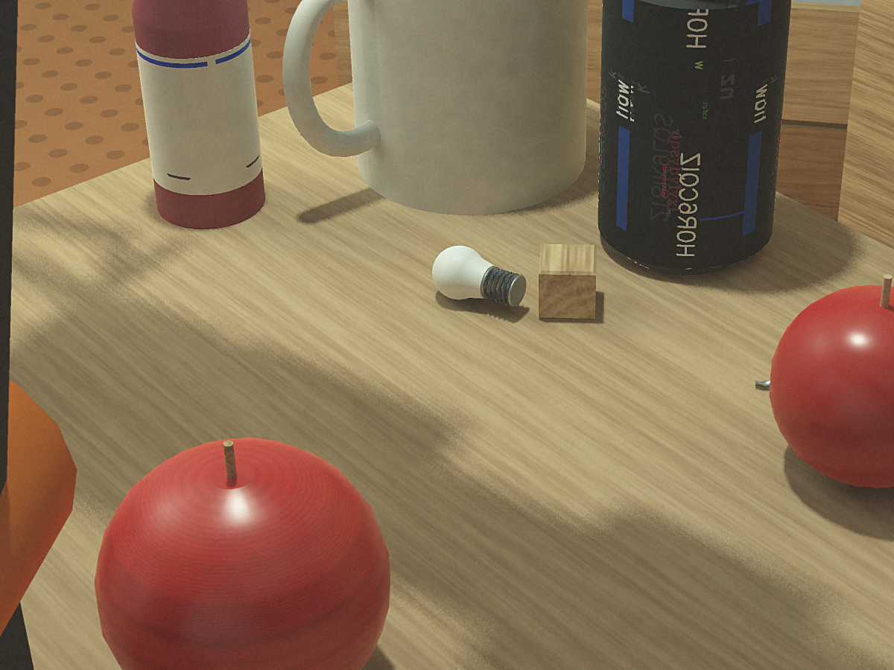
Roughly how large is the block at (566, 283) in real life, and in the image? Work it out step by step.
Actual size ≈ 2.6 cm
Endpoints: (566, 317), (568, 244)
Apparent size = √((568 - 566)² + (317 - 244)²) = 73 px
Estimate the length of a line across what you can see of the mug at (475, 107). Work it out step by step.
Actual size ≈ 11.8 cm
Endpoints: (287, 107), (585, 107)
Apparent size = 585 - 287 = 298 px
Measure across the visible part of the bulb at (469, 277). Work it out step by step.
Actual size ≈ 3.4 cm
Endpoints: (435, 260), (519, 302)
Apparent size = √((519 - 435)² + (302 - 260)²) = 94 px
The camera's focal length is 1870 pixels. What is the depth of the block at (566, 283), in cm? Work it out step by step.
Distance = focal length · actual size / apparent size = 1870 · 2.6 / 73 = 66.6 cm
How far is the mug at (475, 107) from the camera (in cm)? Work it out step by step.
Distance = focal length · actual size / apparent size = 1870 · 11.8 / 298 = 74.0 cm
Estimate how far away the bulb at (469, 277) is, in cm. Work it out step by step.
Distance = focal length · actual size / apparent size = 1870 · 3.4 / 94 = 67.6 cm
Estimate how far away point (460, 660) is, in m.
0.513
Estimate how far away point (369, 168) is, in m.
0.730
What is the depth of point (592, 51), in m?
1.615
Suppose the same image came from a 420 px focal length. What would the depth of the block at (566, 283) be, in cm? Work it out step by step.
Distance = focal length · actual size / apparent size = 420 · 2.6 / 73 = 15.0 cm
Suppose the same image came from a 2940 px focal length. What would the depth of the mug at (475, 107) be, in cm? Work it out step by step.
Distance = focal length · actual size / apparent size = 2940 · 11.8 / 298 = 116.4 cm
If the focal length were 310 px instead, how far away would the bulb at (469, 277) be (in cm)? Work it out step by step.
Distance = focal length · actual size / apparent size = 310 · 3.4 / 94 = 11.2 cm
